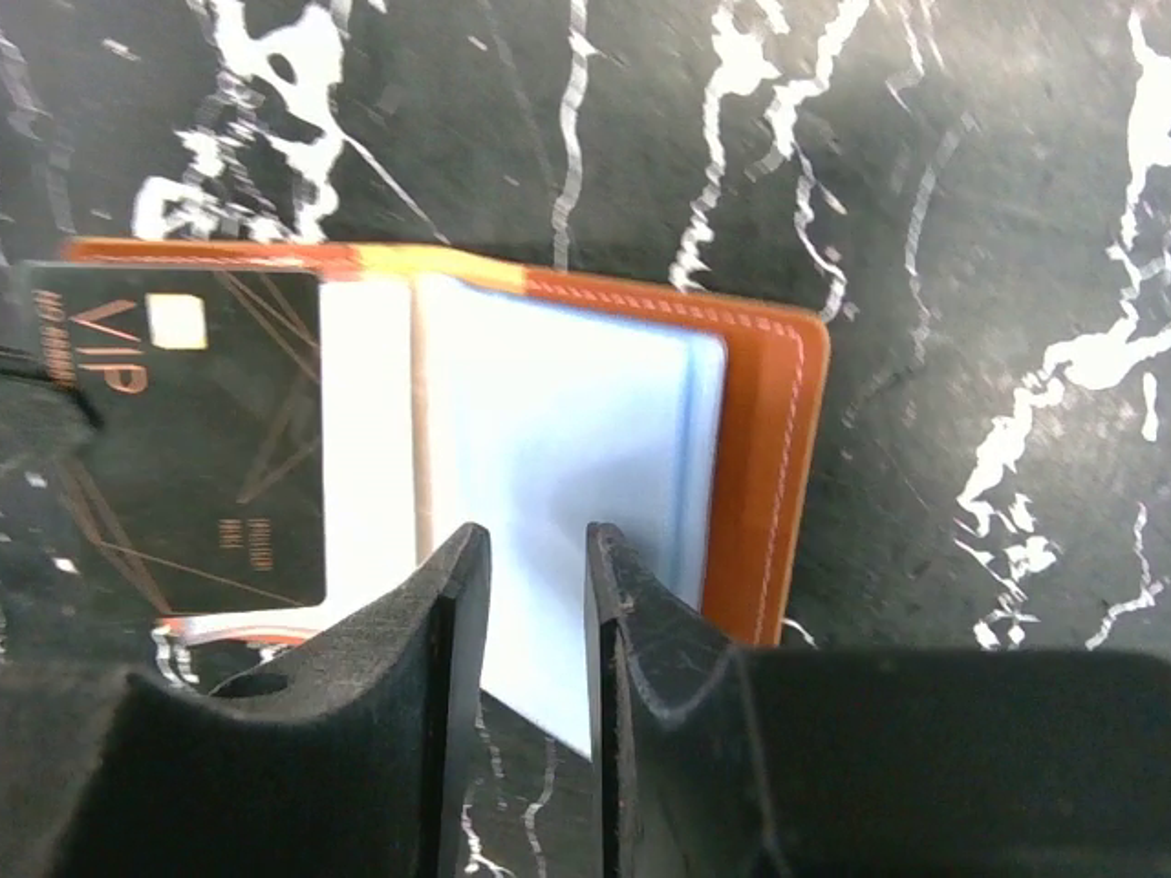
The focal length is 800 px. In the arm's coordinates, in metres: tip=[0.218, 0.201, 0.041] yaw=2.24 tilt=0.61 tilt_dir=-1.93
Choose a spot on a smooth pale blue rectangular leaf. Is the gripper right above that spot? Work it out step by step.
Smooth pale blue rectangular leaf: pixel (566, 439)
Spot straight below the gripper: (562, 505)
Gap right in the picture ≈ 0.000 m
Gap up in the picture ≈ 0.015 m
Picture right, in the arm's axes = (cos(yaw), sin(yaw)) = (cos(2.24), sin(2.24)) = (-0.620, 0.784)
Picture up, in the arm's axes = (-sin(yaw), cos(yaw)) = (-0.784, -0.620)
Move = gap right × picture right + gap up × picture up = 0.000 × (-0.620, 0.784) + 0.015 × (-0.784, -0.620) = (-0.012, -0.009) m
Target = tip + move = (0.218, 0.201) + (-0.012, -0.009) = (0.206, 0.192) m
Distance to move = √((-0.012)² + (-0.009)²) = 0.015 m
Lined up (within 0.02 m)? 0.015 < 0.02, so yes
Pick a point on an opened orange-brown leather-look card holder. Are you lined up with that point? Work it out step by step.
Opened orange-brown leather-look card holder: pixel (767, 458)
Spot straight below the gripper: (562, 505)
Gap right in the picture ≈ 0.039 m
Gap up in the picture ≈ 0.012 m
Picture right, in the arm's axes = (cos(yaw), sin(yaw)) = (cos(2.24), sin(2.24)) = (-0.620, 0.784)
Picture up, in the arm's axes = (-sin(yaw), cos(yaw)) = (-0.784, -0.620)
Move = gap right × picture right + gap up × picture up = 0.039 × (-0.620, 0.784) + 0.012 × (-0.784, -0.620) = (-0.034, 0.023) m
Target = tip + move = (0.218, 0.201) + (-0.034, 0.023) = (0.184, 0.224) m
Distance to move = √((-0.034)² + 0.023²) = 0.041 m
Lined up (within 0.02 m)? 0.041 ≥ 0.02, so no
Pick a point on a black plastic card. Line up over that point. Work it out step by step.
Black plastic card: pixel (191, 458)
Spot straight below the gripper: (562, 505)
Gap right in the picture ≈ -0.078 m
Gap up in the picture ≈ 0.007 m
Picture right, in the arm's axes = (cos(yaw), sin(yaw)) = (cos(2.24), sin(2.24)) = (-0.620, 0.784)
Picture up, in the arm's axes = (-sin(yaw), cos(yaw)) = (-0.784, -0.620)
Move = gap right × picture right + gap up × picture up = -0.078 × (-0.620, 0.784) + 0.007 × (-0.784, -0.620) = (0.043, -0.065) m
Target = tip + move = (0.218, 0.201) + (0.043, -0.065) = (0.261, 0.136) m
Distance to move = √(0.043² + (-0.065)²) = 0.078 m
Lined up to begin with (within 0.02 m)? 0.078 ≥ 0.02, so no
